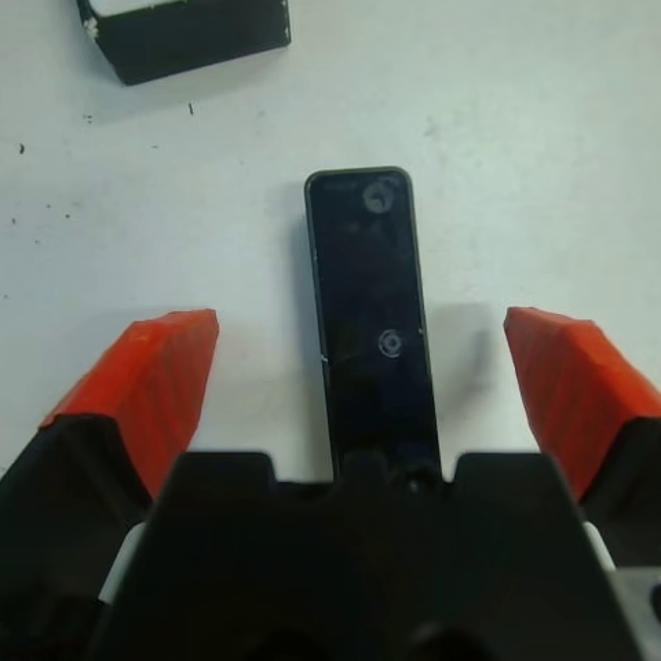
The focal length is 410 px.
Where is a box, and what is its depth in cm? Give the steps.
Location: (186, 33)
Opposite edges: (94, 42), (291, 42)
Size in the image = 291 − 94 = 197 px
Actual size ≈ 5.0 cm
Distance = focal length × actual size ÷ size in the image = 410 × 5.0 ÷ 197 = 10.4 cm
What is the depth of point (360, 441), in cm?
10.8
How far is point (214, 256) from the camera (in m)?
0.118
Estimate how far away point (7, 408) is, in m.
0.115
